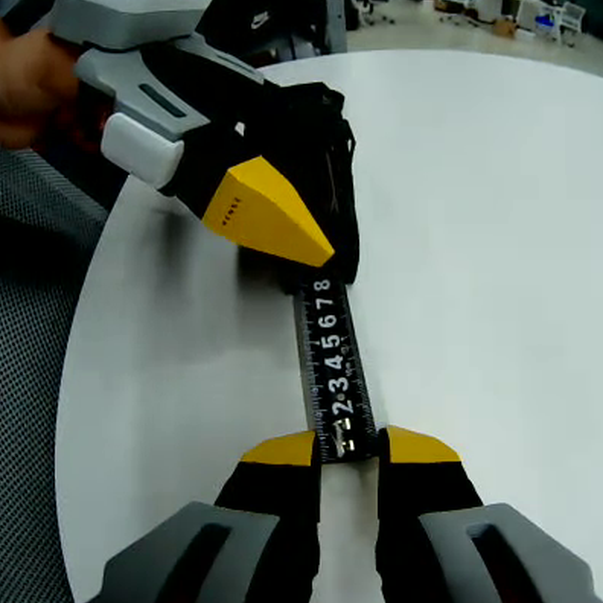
From this photo, how wide is the tape measure located at (335, 386)? Roughly is fine.
Approximately 22 millimetres

